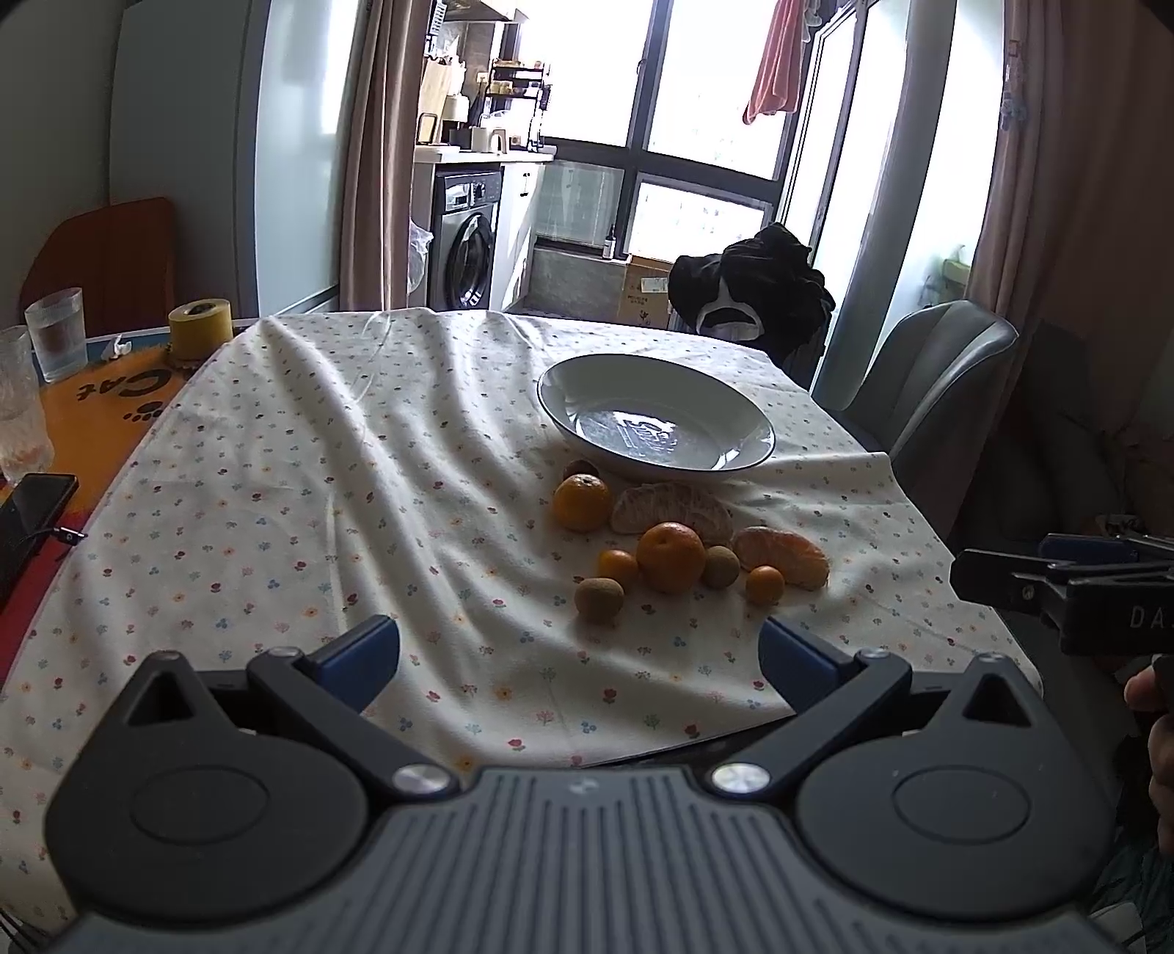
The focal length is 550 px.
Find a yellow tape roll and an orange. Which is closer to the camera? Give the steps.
Yellow tape roll: pixel (202, 326), depth ≈ 48.5 cm
Orange: pixel (670, 555), depth ≈ 31.7 cm
Depths: 31.7 < 48.5
Closer: orange
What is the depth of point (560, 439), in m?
0.45
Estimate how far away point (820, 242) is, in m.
1.85
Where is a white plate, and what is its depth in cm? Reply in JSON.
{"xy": [654, 419], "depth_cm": 50.5}
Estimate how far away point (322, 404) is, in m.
0.43
